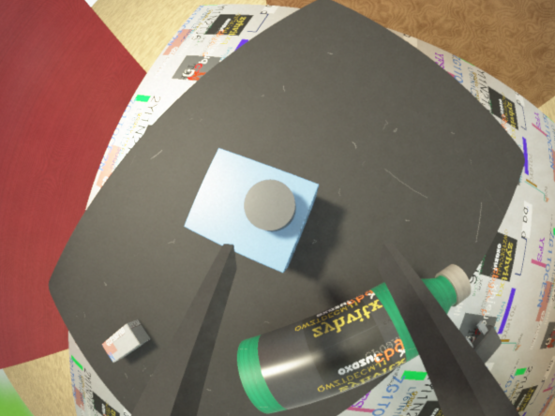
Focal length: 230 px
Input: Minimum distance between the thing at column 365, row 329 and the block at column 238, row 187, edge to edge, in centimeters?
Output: 4 centimetres.
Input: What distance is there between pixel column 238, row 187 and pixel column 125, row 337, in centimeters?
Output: 18 centimetres.
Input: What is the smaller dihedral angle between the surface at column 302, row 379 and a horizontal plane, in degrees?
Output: 8 deg.
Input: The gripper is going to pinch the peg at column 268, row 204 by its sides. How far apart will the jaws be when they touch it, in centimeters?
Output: 3 centimetres.
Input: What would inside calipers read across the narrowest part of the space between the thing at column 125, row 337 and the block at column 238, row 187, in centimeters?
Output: 12 centimetres.
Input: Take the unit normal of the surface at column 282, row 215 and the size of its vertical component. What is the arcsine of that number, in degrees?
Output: 90 deg.
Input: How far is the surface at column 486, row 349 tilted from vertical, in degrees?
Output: 90 deg.
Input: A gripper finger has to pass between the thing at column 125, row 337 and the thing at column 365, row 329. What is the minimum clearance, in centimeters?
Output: 11 centimetres.
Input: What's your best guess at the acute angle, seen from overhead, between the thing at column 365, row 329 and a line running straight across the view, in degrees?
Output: 23 deg.
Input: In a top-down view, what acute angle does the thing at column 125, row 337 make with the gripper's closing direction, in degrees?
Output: 40 deg.
